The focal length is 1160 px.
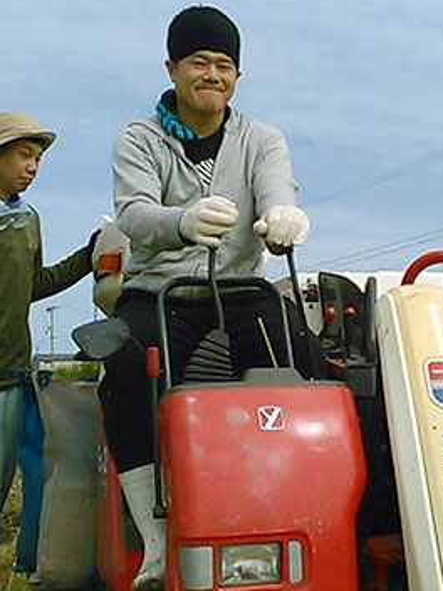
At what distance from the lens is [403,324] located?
8.08ft

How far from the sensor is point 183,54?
3321 millimetres

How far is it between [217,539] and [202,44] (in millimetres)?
1546

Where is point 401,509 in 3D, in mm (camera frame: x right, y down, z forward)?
(364, 432, 2330)

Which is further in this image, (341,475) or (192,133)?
(192,133)

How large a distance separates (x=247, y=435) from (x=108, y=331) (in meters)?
0.52

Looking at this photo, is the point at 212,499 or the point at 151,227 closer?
the point at 212,499

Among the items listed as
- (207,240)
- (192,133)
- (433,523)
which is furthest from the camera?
(192,133)

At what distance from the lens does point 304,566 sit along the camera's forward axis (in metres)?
2.35

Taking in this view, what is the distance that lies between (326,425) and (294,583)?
1.08 ft

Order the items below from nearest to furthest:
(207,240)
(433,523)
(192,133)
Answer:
(433,523) → (207,240) → (192,133)

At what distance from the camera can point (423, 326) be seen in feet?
8.02

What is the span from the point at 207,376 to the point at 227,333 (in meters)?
0.13

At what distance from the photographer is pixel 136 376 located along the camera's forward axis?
285cm

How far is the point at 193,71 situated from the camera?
3.30m

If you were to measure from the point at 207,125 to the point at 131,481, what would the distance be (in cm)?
113

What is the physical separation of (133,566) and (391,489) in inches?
29.8

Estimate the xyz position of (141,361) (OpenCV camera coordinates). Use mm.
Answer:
(-193, 162, 2863)

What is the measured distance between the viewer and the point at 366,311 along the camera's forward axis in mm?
3686

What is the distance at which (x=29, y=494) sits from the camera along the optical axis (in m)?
3.95

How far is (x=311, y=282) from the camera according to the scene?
5.68m

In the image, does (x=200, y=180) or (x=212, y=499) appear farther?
(x=200, y=180)

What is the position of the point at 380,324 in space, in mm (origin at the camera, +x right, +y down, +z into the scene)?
(350, 65, 2545)
